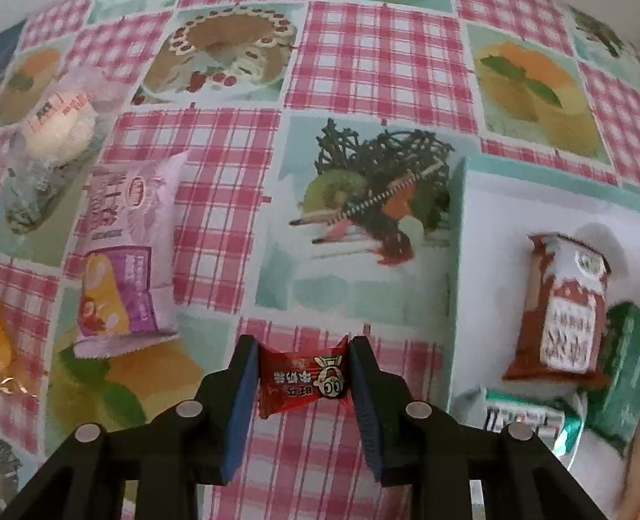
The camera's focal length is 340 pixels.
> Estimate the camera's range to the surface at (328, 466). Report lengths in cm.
14.0 centimeters.
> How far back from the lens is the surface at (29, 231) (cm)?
17.9 centimeters.
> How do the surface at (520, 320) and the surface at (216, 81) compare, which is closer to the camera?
The surface at (520, 320).
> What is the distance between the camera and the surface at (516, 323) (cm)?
15.4 centimeters.
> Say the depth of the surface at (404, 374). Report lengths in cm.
15.2 centimeters.
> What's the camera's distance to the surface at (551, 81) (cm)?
20.1 centimeters.
